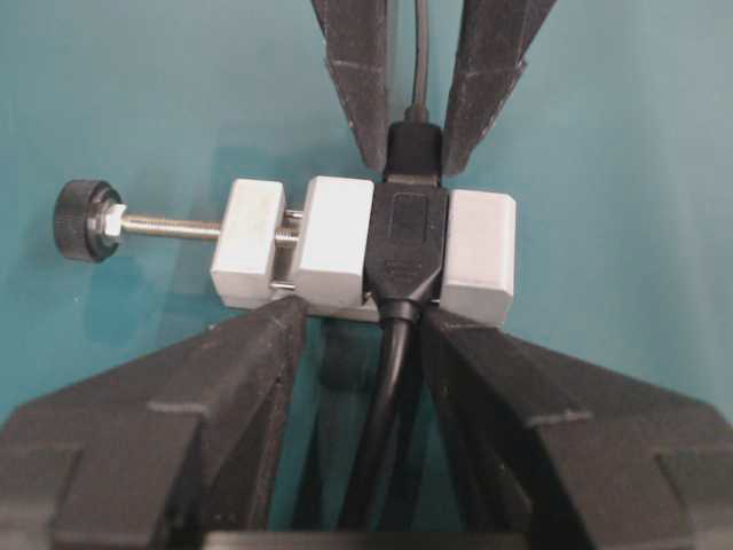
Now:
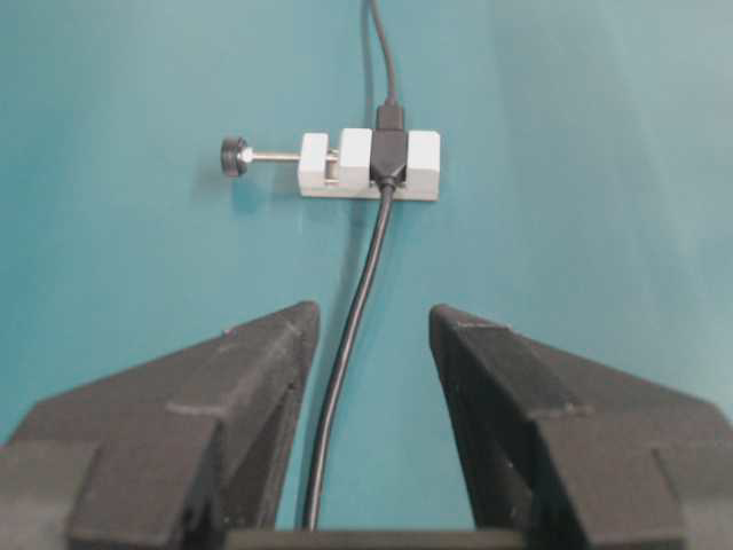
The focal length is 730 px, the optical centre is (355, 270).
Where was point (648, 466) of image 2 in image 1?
on the gripper
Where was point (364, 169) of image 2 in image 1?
[353, 276]
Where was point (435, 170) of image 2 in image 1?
[504, 290]
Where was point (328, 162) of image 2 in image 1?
[279, 247]
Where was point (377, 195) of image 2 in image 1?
[376, 320]
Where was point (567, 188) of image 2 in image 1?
out of view
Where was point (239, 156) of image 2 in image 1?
[94, 223]
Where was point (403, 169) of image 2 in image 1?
[435, 281]
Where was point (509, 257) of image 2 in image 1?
hidden
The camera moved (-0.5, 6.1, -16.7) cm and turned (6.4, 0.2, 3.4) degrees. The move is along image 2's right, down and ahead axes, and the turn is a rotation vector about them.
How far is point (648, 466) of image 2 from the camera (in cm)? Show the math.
Match in image 1: it moves with the camera, so can't triangulate
Depth ≈ 7.2 cm
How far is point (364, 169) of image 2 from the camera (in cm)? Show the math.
Match in image 1: (353, 276)
Lens distortion: small
With the camera's turn undone = (353, 276) rotated by (-6.4, -0.2, -3.4) degrees = (353, 358)
Parallax in y = 358 − 169 = 189 px
Pixels from centre = 358 − 270 = 88 px
Depth = (focal length × move down − pixels from centre × move ahead) / parallax = (730 × 6.1 − 88 × (-16.7)) / 189 = (4453 − (-1469.6)) / 189 = 5922.6 / 189 = 31.3 cm
